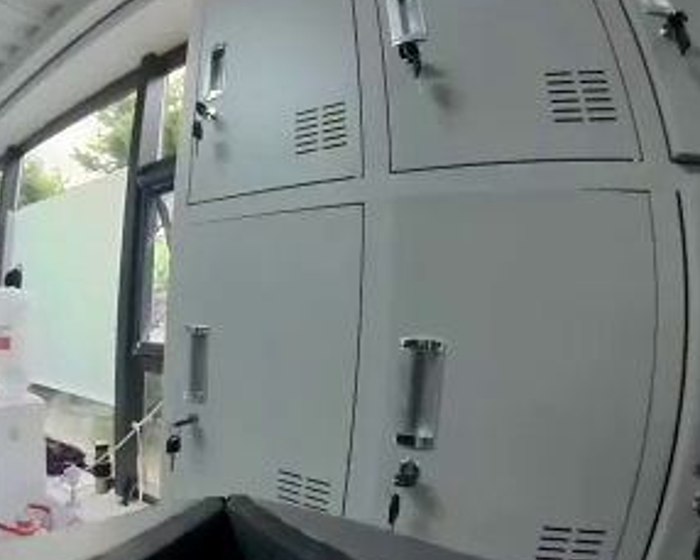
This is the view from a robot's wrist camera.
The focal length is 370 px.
Ranking the point at [94, 412] and the point at [358, 174] by distance from the camera, which comes out farther?

The point at [94, 412], I'd say.

Could you work out the distance between the point at [94, 412] and the point at [37, 402]?

That's roughly 43 centimeters.

Along the viewing direction, how far away is the point at [152, 473]?

It's roughly 140 centimeters from the lens.

closer one? the point at [495, 390] / the point at [57, 106]

The closer one is the point at [495, 390].

